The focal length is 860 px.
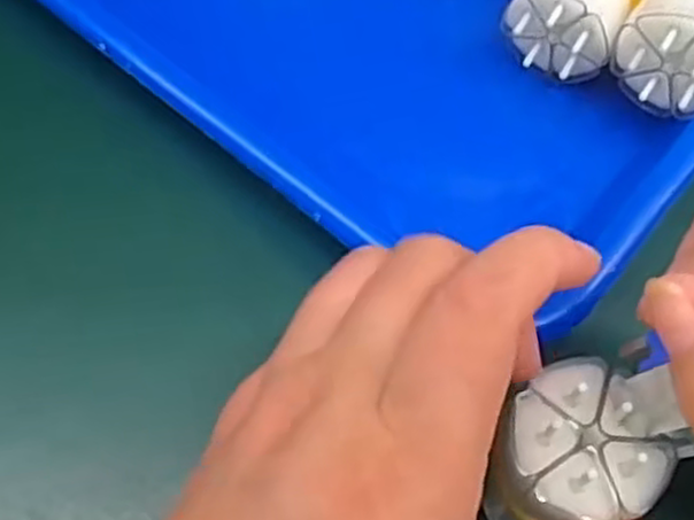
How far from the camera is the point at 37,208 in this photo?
0.974ft

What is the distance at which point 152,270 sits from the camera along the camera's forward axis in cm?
29.2

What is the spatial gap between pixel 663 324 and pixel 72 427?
17.5 cm

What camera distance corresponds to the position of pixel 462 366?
0.546 feet

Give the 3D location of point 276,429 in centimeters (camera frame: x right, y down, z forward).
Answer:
(-1.5, 3.6, 18.1)

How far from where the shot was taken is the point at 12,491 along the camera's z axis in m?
0.247

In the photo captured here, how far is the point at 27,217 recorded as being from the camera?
29.6 cm

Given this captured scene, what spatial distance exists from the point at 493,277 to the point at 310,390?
46 millimetres

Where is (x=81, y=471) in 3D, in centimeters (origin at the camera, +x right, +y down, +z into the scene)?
(-7.7, 6.1, 25.3)

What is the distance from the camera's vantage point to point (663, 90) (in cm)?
27.5

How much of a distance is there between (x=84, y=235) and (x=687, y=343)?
0.668 feet

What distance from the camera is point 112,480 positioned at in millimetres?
252

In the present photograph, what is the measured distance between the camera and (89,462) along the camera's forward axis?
0.254 m

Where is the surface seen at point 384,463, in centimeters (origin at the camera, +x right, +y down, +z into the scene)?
(0.7, 3.8, 16.2)

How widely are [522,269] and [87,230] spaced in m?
0.172

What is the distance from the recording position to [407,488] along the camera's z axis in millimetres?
160
